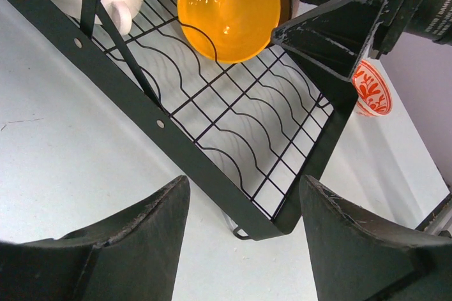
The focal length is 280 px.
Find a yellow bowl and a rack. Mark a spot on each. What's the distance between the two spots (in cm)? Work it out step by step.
Yellow bowl: pixel (235, 18), depth ≈ 34.0 cm
Rack: pixel (239, 120), depth ≈ 33.9 cm
Difference across the image ≈ 12.8 cm
Depth difference = 34.0 - 33.9 = 0.1 cm
Straight-line distance = sqrt(difference across the image^2 + depth difference^2) = sqrt(12.8^2 + 0.1^2) = 12.8 cm
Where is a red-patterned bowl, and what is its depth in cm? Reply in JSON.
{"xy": [363, 82], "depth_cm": 53.8}
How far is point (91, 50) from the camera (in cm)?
22.5
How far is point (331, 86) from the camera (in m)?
0.44
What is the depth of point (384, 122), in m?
0.58
